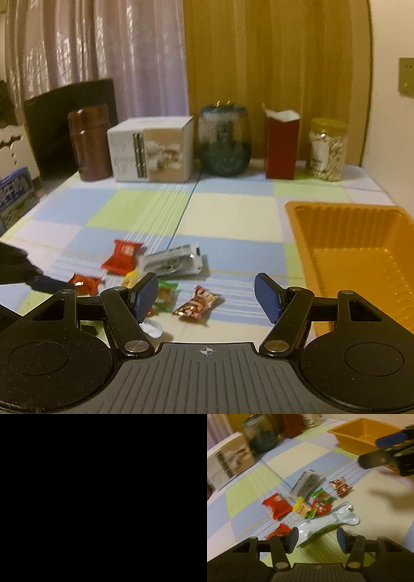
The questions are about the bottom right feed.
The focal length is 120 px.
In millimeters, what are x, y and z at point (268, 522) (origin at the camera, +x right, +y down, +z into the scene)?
(-86, 49, 239)

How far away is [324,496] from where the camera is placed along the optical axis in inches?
9.25

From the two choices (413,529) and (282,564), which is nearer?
(282,564)

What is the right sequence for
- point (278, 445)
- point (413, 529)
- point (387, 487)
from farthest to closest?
point (278, 445)
point (387, 487)
point (413, 529)

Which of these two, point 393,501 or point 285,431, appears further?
point 285,431

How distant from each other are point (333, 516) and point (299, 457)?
0.25m

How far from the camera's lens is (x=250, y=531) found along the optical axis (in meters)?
0.23

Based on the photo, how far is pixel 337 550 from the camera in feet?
0.57

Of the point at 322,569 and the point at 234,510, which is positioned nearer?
the point at 322,569

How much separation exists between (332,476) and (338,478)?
1.6 cm

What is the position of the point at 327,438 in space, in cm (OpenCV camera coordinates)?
(6.1, -22.3, 42.5)

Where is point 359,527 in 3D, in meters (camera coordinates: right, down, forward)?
(0.081, 0.049, 0.190)

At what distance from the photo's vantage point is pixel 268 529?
0.745 ft

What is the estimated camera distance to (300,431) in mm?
492

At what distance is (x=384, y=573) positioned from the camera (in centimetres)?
4.6

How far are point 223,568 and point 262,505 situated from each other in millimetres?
237

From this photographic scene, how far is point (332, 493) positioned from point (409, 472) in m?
0.17

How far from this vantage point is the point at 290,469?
1.116 ft

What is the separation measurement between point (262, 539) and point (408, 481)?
0.34 m

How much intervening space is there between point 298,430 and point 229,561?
1.775 feet

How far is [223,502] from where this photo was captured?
31.8 cm

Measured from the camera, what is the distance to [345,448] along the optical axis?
1.101 ft

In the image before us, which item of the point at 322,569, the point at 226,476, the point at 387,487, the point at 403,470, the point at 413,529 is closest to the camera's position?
the point at 322,569
